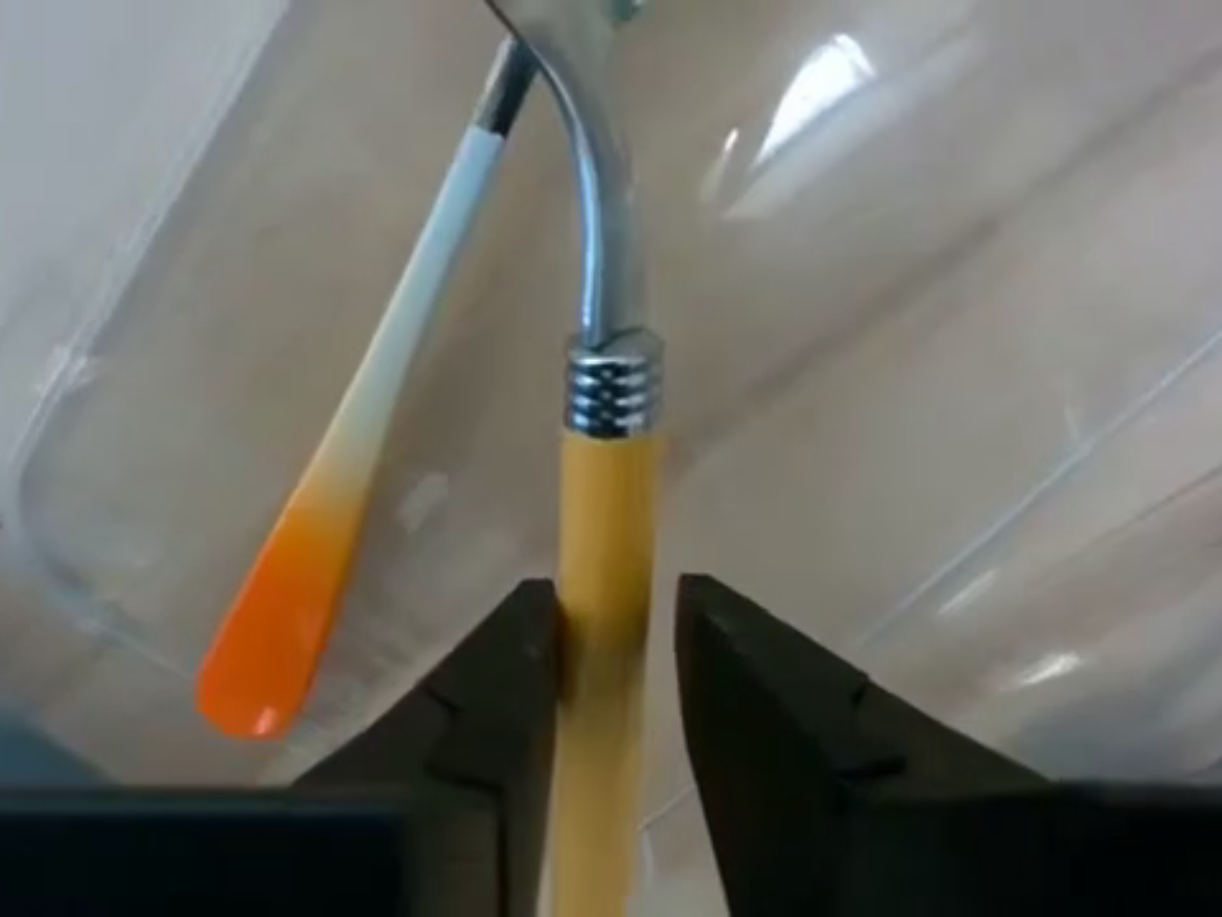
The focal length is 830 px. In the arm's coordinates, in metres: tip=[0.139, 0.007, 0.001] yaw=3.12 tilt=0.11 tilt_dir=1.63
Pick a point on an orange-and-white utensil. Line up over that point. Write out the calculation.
Orange-and-white utensil: at (357, 436)
Spot straight below the gripper: (618, 610)
Gap right in the image ≈ -0.034 m
Gap up in the image ≈ 0.019 m
Image right, in the arm's axes = (cos(yaw), sin(yaw)) = (cos(3.12), sin(3.12)) = (-1.000, 0.022)
Image up, in the arm's axes = (-sin(yaw), cos(yaw)) = (-0.022, -1.000)
Move = gap right × image right + gap up × image up = -0.034 × (-1.000, 0.022) + 0.019 × (-0.022, -1.000) = (0.034, -0.020) m
Target = tip + move = (0.139, 0.007) + (0.034, -0.020) = (0.173, -0.013) m
Length of the move = √(0.034² + (-0.020)²) = 0.039 m
Lined up to begin with (within 0.02 m)? 0.039 ≥ 0.02, so no
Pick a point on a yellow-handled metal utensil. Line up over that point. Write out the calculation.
Yellow-handled metal utensil: at (607, 497)
Spot straight below the gripper: (618, 610)
Gap right in the image ≈ -0.002 m
Gap up in the image ≈ 0.022 m
Image right, in the arm's axes = (cos(yaw), sin(yaw)) = (cos(3.12), sin(3.12)) = (-1.000, 0.022)
Image up, in the arm's axes = (-sin(yaw), cos(yaw)) = (-0.022, -1.000)
Move = gap right × image right + gap up × image up = -0.002 × (-1.000, 0.022) + 0.022 × (-0.022, -1.000) = (0.002, -0.022) m
Target = tip + move = (0.139, 0.007) + (0.002, -0.022) = (0.141, -0.015) m
Length of the move = √(0.002² + (-0.022)²) = 0.022 m
Lined up to begin with (within 0.02 m)? 0.022 ≥ 0.02, so no
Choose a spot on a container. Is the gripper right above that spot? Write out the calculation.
Container: at (103, 497)
Spot straight below the gripper: (618, 610)
Gap right in the image ≈ -0.074 m
Gap up in the image ≈ 0.008 m
Image right, in the arm's axes = (cos(yaw), sin(yaw)) = (cos(3.12), sin(3.12)) = (-1.000, 0.022)
Image up, in the arm's axes = (-sin(yaw), cos(yaw)) = (-0.022, -1.000)
Move = gap right × image right + gap up × image up = -0.074 × (-1.000, 0.022) + 0.008 × (-0.022, -1.000) = (0.074, -0.010) m
Target = tip + move = (0.139, 0.007) + (0.074, -0.010) = (0.213, -0.003) m
Length of the move = √(0.074² + (-0.010)²) = 0.075 m
Lined up (within 0.02 m)? 0.075 ≥ 0.02, so no
